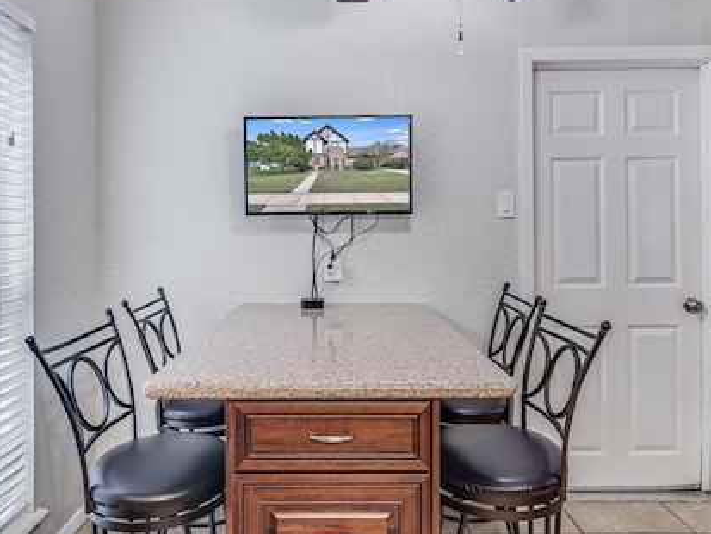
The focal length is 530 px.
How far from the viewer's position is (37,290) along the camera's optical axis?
1929 mm

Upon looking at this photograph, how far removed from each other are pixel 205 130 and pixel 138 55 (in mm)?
461

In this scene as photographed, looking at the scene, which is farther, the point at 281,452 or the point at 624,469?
the point at 624,469

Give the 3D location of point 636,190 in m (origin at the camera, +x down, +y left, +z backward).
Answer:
(-0.36, -1.30, -2.49)

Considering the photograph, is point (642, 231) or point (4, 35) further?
point (642, 231)

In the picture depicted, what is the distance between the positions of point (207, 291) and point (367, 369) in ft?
4.33

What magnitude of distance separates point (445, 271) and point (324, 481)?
1367 mm

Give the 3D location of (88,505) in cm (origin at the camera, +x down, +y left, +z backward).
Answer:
(61, 69, -139)

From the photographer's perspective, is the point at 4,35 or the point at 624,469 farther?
the point at 624,469

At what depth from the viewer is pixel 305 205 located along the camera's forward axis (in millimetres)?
2332

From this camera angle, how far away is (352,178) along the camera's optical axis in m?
2.32

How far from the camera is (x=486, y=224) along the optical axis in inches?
96.4

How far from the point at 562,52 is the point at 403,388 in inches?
73.7

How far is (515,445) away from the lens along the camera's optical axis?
1.59 metres

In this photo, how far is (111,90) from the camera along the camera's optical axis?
7.74 ft

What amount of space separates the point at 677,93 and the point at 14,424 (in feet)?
10.1

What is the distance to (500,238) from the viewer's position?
2.45 metres

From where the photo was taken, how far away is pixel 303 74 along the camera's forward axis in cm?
238

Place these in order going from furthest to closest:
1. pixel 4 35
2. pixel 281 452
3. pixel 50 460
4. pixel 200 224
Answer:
pixel 200 224
pixel 50 460
pixel 4 35
pixel 281 452

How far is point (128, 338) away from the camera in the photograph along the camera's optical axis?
246cm

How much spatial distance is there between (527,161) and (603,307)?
770mm

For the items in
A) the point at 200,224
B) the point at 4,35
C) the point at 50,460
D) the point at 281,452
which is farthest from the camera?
the point at 200,224

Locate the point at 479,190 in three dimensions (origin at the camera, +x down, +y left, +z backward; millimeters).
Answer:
(-357, -568, -2436)
